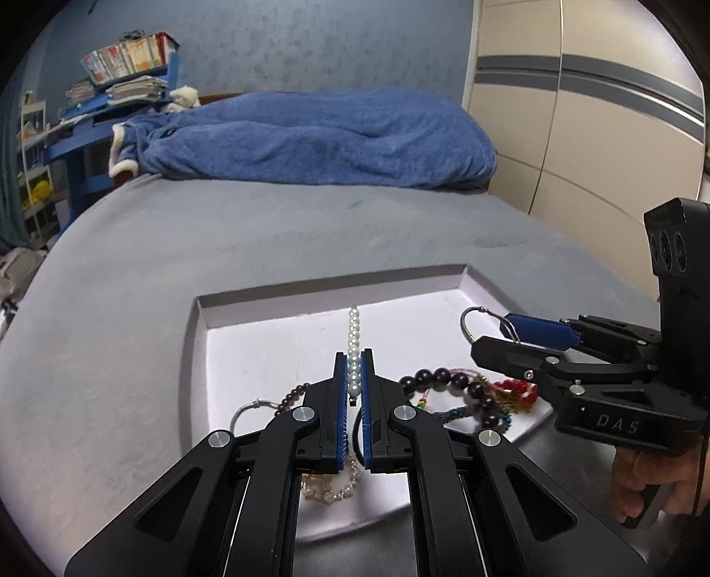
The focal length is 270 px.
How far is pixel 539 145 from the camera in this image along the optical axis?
1.11 m

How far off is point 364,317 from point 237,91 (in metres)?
1.63

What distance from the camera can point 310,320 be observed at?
24.8 cm

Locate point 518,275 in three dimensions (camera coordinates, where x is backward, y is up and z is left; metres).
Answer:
(-0.398, 0.029, -0.273)

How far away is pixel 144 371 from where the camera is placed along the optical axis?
170 millimetres

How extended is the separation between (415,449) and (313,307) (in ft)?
0.65

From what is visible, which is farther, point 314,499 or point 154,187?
point 154,187

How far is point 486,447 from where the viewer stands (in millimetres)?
61

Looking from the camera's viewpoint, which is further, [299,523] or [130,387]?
[130,387]

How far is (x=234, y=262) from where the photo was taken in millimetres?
323

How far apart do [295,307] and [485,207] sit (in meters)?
0.74

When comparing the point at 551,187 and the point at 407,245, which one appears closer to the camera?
the point at 407,245

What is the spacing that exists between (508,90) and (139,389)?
6.747 ft

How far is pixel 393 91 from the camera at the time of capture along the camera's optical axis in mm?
972

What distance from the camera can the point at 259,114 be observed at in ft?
2.74

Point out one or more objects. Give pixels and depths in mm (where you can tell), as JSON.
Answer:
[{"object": "wardrobe", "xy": [577, 111]}, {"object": "white pearl strand", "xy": [354, 342]}, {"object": "dark large-bead bracelet", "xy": [445, 378]}, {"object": "blue blanket", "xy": [320, 138], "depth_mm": 771}, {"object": "grey bedspread", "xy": [266, 231], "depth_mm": 412}, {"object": "silver wire bangle", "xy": [471, 322]}]

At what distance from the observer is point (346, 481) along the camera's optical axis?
0.13 meters

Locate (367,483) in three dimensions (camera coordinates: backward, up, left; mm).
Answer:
(-134, -113, -7)
